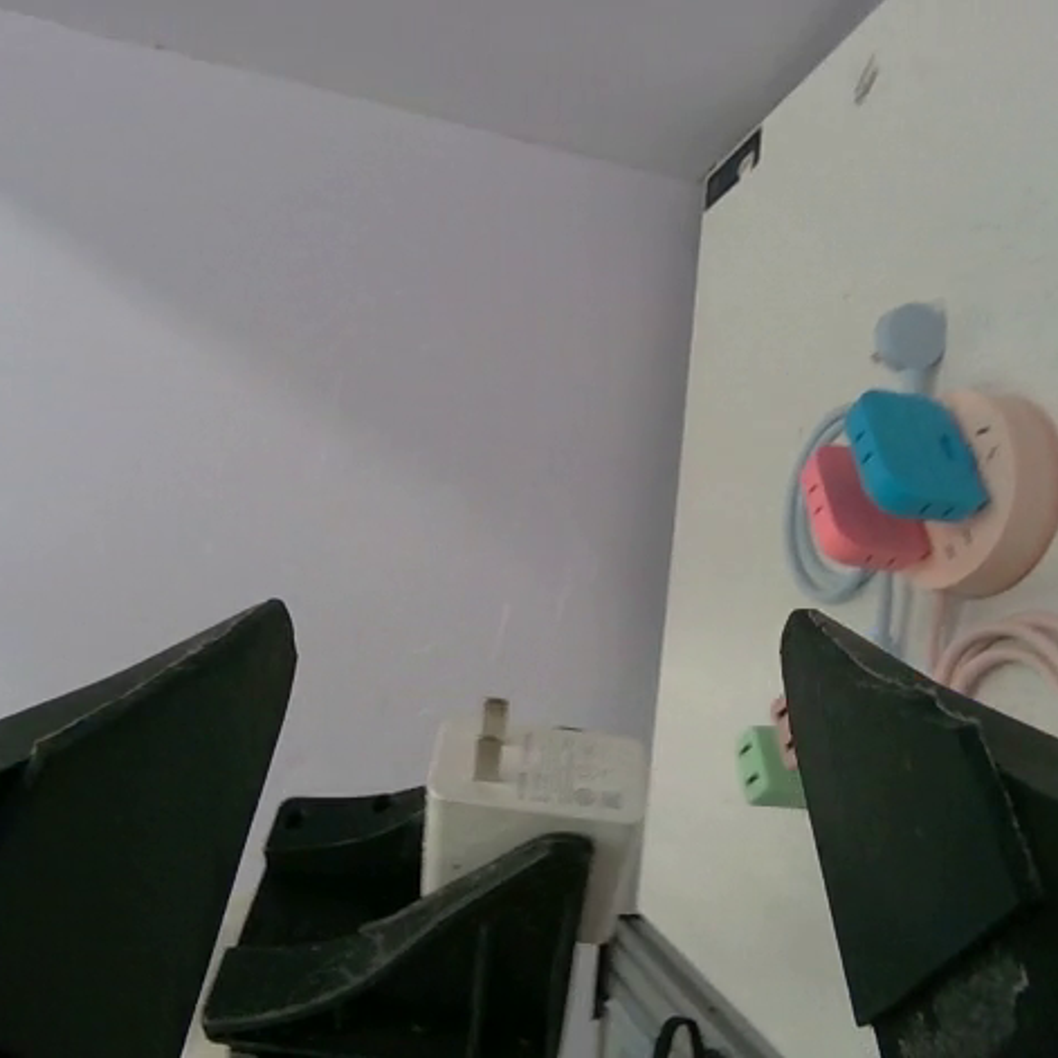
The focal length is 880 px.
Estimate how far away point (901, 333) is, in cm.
48.5
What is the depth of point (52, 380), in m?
0.730
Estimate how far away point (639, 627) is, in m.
0.873
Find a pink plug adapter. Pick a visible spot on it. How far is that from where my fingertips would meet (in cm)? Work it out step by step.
Where the fingertips would meet: pixel (536, 630), depth: about 14.9 cm
Pink plug adapter: pixel (854, 531), depth: about 42.2 cm
Ahead = object depth - fingertip depth = 42.2 - 14.9 = 27.3 cm
Right of the fingertips: about 14.1 cm
Down from the fingertips: about -1.7 cm
Distance = sqrt(ahead^2 + right^2 + down^2) = sqrt(27.3^2 + 14.1^2 + (-1.7)^2) = 30.8 cm
